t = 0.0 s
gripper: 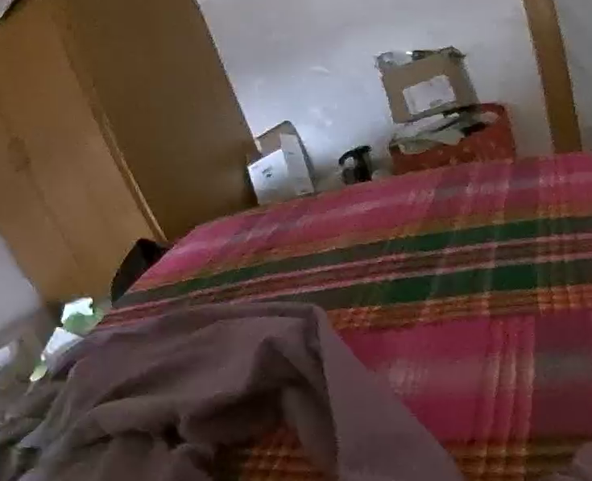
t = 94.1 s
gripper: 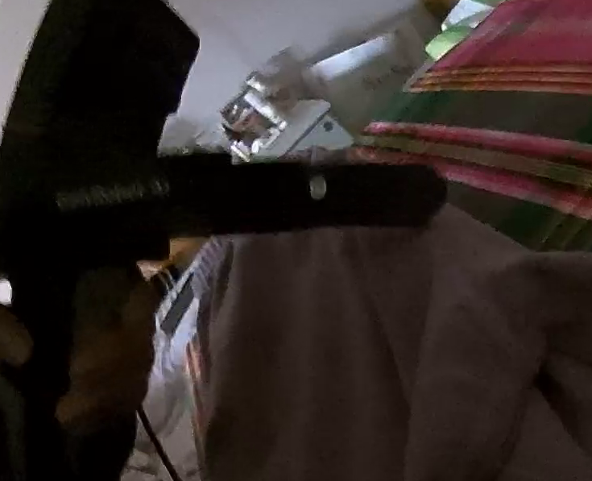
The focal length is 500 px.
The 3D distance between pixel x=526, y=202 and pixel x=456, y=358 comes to 0.3 ft.
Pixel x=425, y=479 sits 0.4 ft from the camera.
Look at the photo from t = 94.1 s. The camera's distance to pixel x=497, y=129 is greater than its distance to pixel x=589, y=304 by 0.5 ft.
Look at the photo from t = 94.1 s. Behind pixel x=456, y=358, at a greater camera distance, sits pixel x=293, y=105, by 4.1 ft.
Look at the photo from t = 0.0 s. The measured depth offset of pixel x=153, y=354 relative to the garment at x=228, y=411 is 0.4 ft.
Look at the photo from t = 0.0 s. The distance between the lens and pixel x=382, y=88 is 4.7 ft.
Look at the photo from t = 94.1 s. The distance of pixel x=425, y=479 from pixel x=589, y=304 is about 0.2 ft.
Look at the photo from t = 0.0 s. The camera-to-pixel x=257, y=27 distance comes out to 5.0 ft.
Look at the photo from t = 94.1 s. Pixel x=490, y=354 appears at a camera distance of 0.4 ft.
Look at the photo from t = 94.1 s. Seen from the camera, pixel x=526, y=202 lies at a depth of 0.7 ft.
